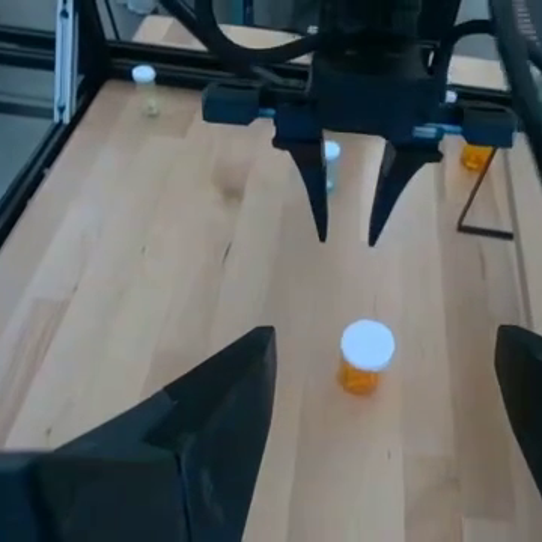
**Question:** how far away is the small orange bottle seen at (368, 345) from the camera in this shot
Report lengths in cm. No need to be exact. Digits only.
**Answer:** 41

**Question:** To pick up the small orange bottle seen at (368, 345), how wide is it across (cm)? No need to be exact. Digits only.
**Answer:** 4

